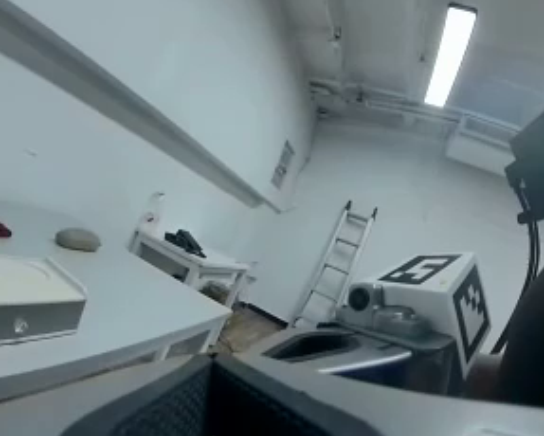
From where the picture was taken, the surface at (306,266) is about 12.6 feet away.
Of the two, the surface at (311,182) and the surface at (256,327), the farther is the surface at (311,182).
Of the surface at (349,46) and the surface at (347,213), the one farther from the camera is the surface at (347,213).
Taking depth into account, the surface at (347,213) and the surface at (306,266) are 2.9 feet apart.
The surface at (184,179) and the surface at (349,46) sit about 7.6 feet from each other.
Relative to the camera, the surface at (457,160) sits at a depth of 11.7 feet.
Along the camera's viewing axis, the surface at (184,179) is 6.9 feet out.
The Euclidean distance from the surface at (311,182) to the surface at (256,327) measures 6.9 feet.
